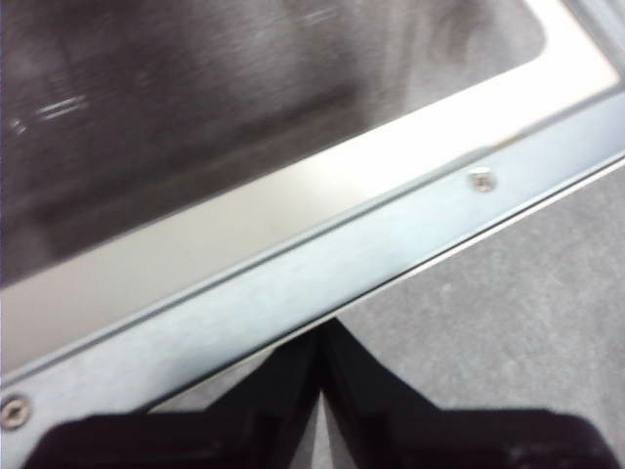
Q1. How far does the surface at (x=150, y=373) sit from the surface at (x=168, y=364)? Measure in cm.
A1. 0.4 centimeters.

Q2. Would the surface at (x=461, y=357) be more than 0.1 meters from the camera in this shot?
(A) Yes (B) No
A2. (A) Yes

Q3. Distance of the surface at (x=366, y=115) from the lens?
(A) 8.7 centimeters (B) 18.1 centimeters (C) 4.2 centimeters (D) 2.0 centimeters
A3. (B) 18.1 centimeters

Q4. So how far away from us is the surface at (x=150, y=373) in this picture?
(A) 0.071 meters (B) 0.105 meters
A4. (B) 0.105 meters

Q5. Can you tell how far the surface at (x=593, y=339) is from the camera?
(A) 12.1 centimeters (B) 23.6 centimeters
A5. (B) 23.6 centimeters

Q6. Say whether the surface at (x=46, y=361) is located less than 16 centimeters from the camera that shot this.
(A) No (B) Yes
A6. (B) Yes

